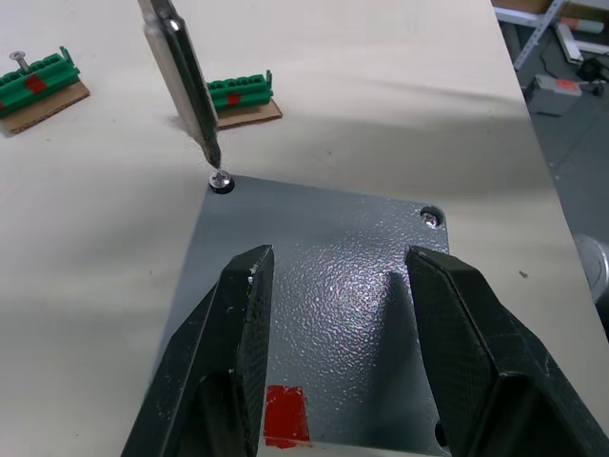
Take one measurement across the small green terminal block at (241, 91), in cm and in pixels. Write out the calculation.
Actual span ≈ 1.5 cm
Endpoints: (239, 77), (244, 106)
Span in pixels = √((244 - 239)² + (106 - 77)²) = 29 px
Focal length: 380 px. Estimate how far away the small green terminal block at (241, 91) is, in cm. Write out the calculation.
Depth = focal length · actual span / span in pixels = 380 · 1.5 / 29 = 19.7 cm
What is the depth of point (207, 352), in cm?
6.0
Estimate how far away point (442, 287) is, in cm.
7.6
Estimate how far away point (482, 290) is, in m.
0.071
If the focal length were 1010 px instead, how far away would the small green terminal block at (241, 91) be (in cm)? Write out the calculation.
Depth = focal length · actual span / span in pixels = 1010 · 1.5 / 29 = 52.2 cm
